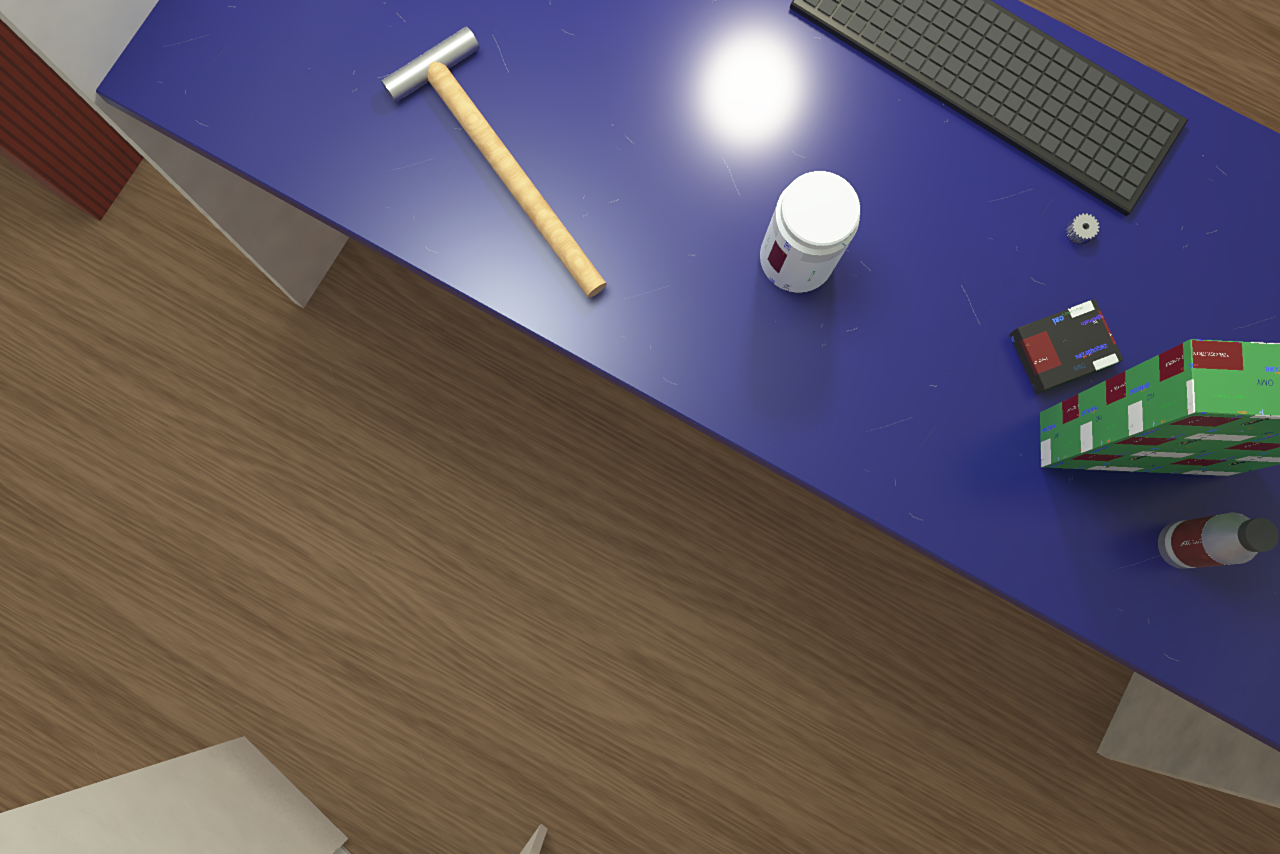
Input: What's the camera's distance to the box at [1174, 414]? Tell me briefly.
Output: The box at [1174, 414] is at a depth of 0.861 metres.
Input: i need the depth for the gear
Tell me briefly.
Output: The gear lies at roughly 1.160 metres from the camera.
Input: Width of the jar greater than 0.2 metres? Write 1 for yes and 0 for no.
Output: 0
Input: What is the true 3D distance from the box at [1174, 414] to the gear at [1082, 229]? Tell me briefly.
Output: The distance from the box at [1174, 414] to the gear at [1082, 229] is 0.363 metres.
